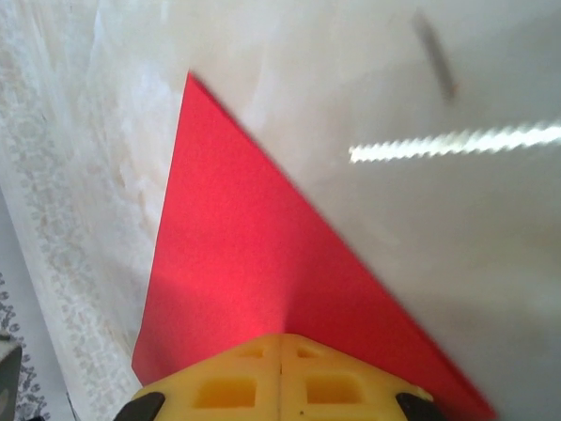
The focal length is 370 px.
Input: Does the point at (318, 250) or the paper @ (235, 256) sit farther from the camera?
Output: Farther: the paper @ (235, 256)
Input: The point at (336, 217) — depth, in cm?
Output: Depth: 6.8 cm.
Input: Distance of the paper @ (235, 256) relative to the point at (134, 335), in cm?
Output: About 13.3 cm apart.
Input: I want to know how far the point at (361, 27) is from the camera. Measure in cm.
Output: Estimated at 5.5 cm.
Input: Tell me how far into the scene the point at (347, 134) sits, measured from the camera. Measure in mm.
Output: Depth: 62 mm.
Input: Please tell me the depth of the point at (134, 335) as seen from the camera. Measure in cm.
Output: I'd say 19.9 cm.
